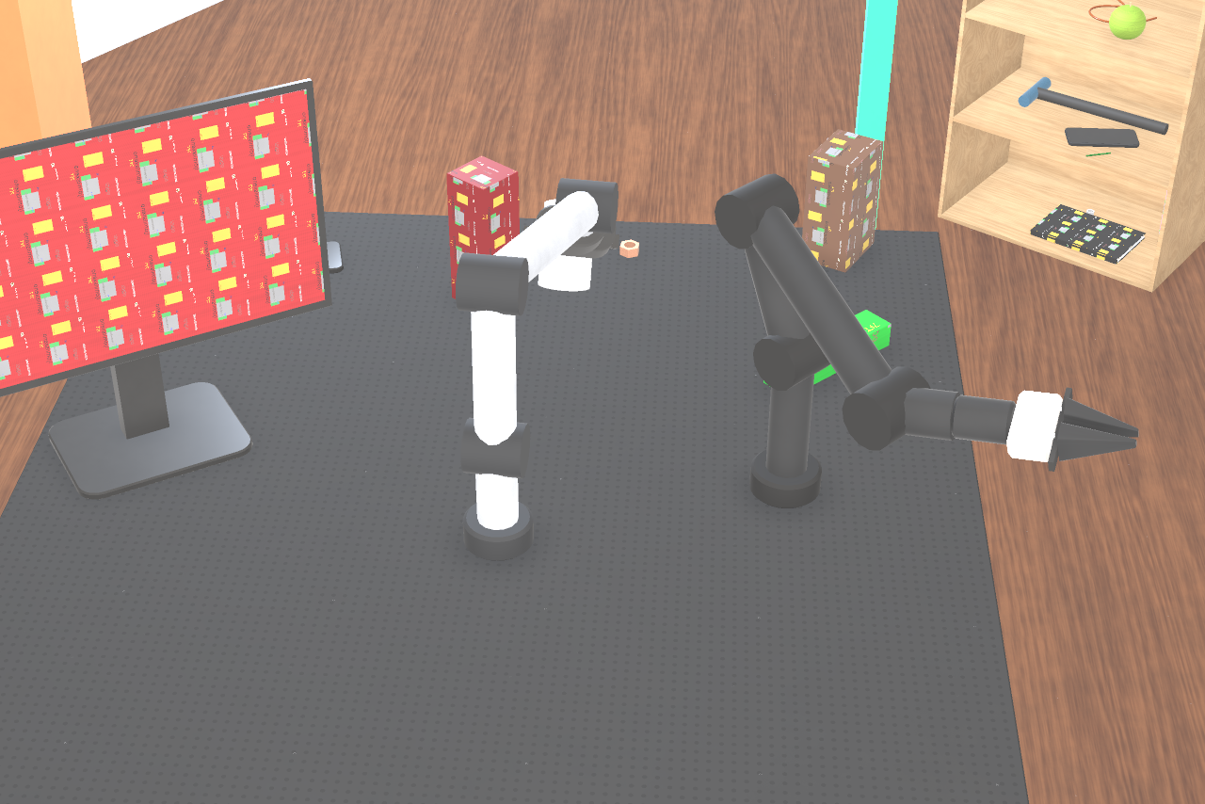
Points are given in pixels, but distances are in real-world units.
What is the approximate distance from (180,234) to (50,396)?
5.214 feet

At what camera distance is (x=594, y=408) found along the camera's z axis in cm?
253.7

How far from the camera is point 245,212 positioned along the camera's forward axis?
2.363 m

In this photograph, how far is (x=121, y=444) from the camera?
245.1 cm

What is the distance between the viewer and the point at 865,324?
263.4 cm

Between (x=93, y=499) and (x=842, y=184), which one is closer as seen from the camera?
(x=93, y=499)

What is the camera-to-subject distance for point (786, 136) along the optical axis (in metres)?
4.690

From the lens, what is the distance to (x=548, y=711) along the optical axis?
82.25 inches

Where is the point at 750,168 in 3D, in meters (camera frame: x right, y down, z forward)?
(0.340, -0.537, 4.566)

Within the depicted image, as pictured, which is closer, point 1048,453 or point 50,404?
point 1048,453

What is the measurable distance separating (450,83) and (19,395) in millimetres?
1537

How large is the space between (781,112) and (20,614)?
9.682ft

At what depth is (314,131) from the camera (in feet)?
7.720

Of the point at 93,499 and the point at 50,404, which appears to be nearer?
the point at 93,499

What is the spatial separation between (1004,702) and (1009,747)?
2.62 inches

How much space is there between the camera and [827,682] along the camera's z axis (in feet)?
6.980

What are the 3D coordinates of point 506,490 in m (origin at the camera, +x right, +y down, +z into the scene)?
(-0.109, 0.101, 2.251)
